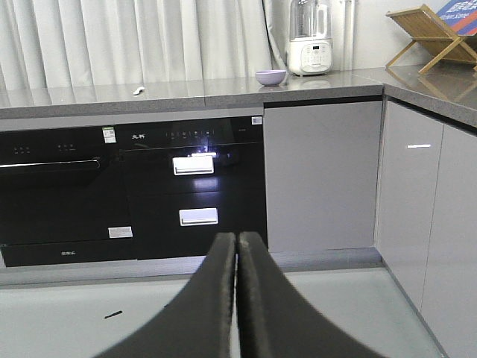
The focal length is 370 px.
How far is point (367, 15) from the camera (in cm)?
181.4
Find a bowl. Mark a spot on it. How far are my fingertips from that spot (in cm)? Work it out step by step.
Where the fingertips would meet: pixel (238, 260), depth ≈ 12.0 cm
Bowl: pixel (269, 77), depth ≈ 156.1 cm
Forward = object depth - fingertip depth = 156.1 - 12.0 = 144.1 cm
Right of the fingertips ≈ 12.9 cm
Down from the fingertips ≈ -40.3 cm
Total distance = √(forward² + right² + down²) = √(144.1² + 12.9² + (-40.3)²) = 150.2 cm
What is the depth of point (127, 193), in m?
1.569
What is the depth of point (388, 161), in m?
1.431
